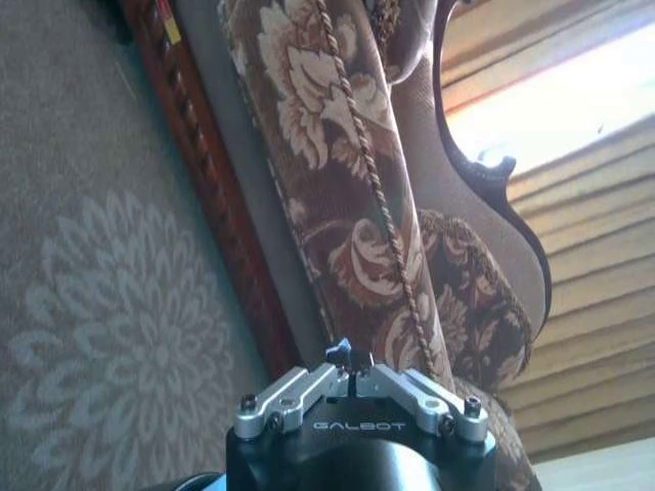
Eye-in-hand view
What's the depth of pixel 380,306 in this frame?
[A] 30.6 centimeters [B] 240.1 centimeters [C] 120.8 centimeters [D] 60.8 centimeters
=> D
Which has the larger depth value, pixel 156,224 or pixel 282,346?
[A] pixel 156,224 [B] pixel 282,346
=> B
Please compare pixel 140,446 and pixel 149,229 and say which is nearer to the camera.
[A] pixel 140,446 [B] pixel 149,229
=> A
